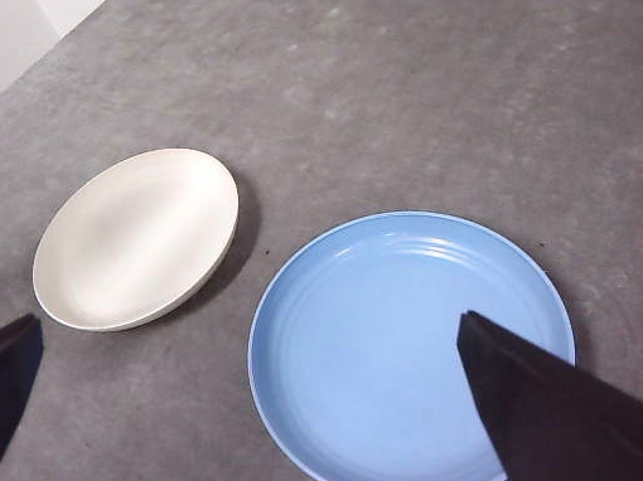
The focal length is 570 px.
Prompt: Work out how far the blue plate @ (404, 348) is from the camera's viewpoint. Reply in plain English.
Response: Estimated at 0.378m.

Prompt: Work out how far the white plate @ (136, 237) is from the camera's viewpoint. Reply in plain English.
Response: Estimated at 0.538m.

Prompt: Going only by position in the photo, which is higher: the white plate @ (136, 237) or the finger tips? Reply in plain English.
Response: The white plate @ (136, 237) is higher in the photo.

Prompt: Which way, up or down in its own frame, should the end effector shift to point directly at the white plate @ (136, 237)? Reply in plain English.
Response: Go down.

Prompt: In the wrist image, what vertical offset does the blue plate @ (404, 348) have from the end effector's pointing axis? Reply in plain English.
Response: A correction of 0.160m down.

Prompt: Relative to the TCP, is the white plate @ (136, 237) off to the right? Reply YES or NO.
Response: NO

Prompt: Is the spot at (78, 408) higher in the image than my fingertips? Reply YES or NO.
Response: NO.

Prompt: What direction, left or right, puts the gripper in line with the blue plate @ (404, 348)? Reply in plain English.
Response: Right, that's it.

